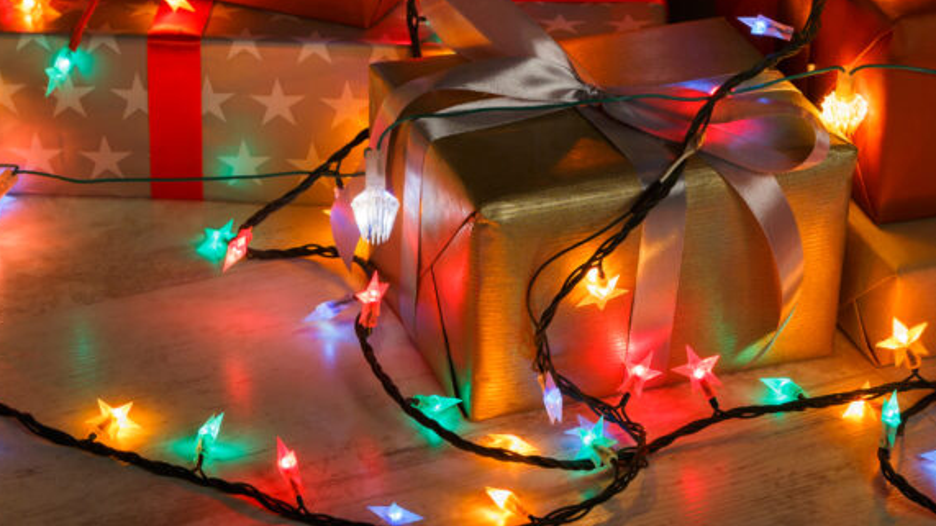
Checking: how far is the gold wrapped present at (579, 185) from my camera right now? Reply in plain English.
From the lens, the gold wrapped present at (579, 185) is about 3.9 ft away.
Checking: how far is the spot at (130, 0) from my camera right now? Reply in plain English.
From the lens, the spot at (130, 0) is about 4.6 ft away.
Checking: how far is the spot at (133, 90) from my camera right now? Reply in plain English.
From the lens, the spot at (133, 90) is about 4.6 ft away.
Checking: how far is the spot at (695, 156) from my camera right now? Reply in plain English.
From the lens, the spot at (695, 156) is about 4.0 ft away.
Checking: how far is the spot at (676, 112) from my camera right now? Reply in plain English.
From the lens, the spot at (676, 112) is about 4.1 ft away.
